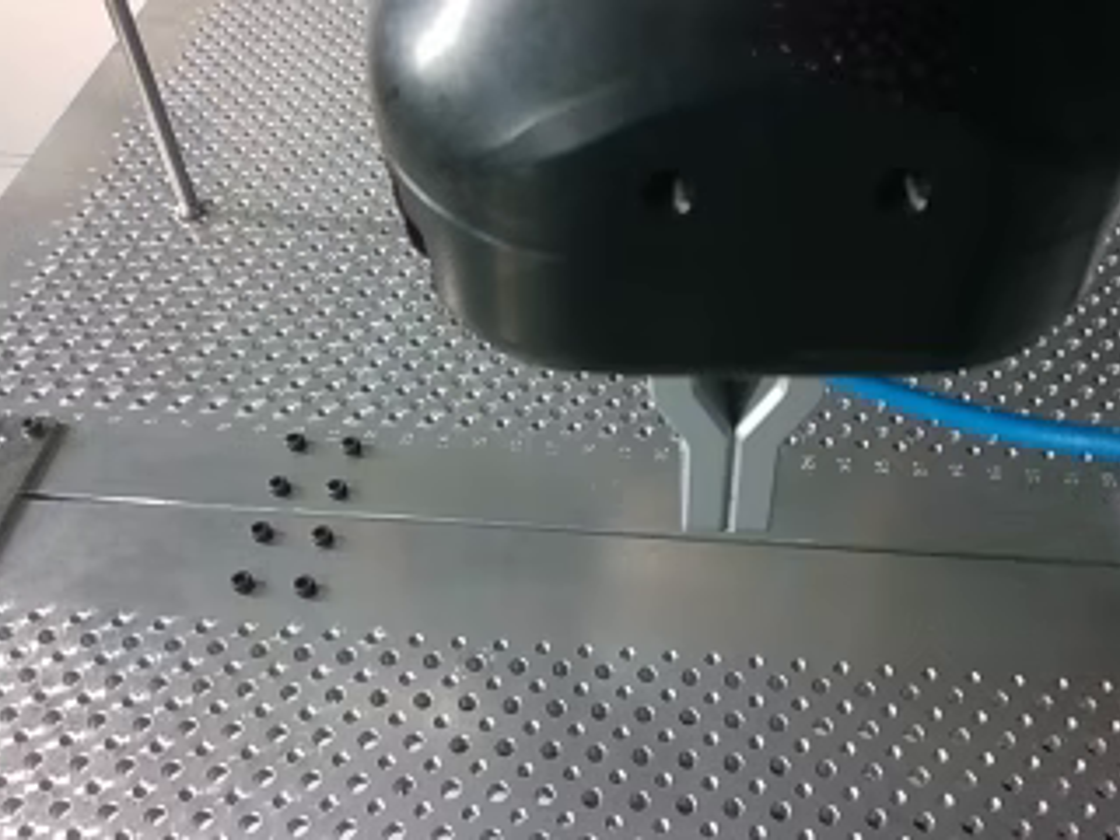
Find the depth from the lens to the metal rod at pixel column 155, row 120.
0.649 meters

